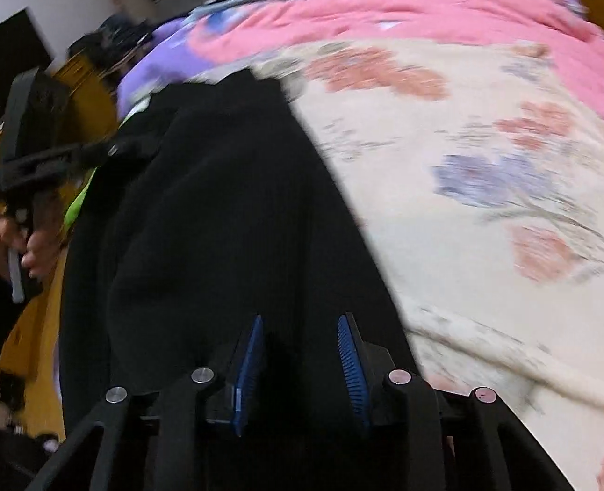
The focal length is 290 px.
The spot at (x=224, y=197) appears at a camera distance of 17.7 cm.
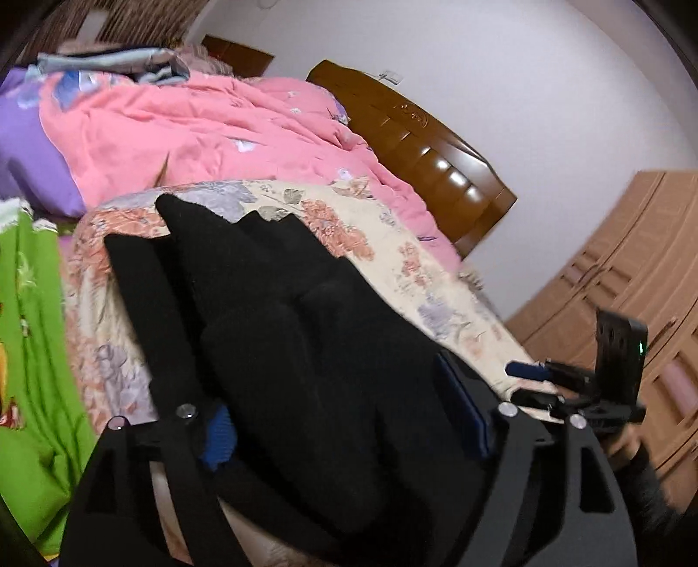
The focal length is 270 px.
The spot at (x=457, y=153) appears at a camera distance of 148.2 cm.
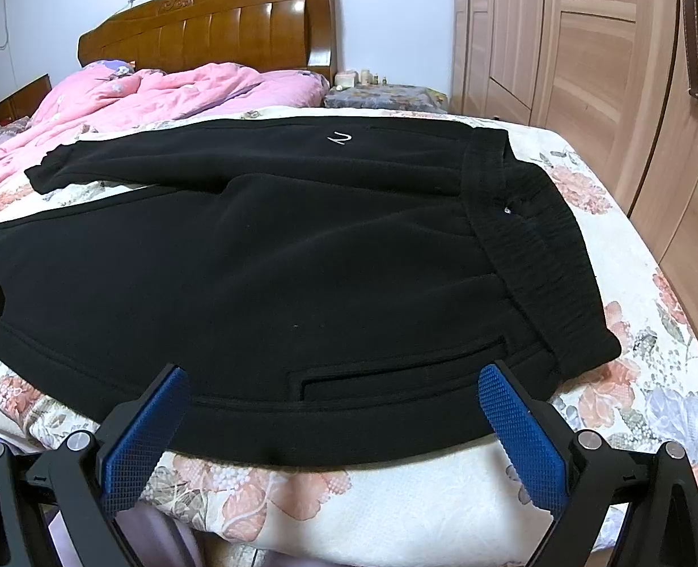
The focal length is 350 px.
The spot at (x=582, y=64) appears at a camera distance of 36.4 cm.
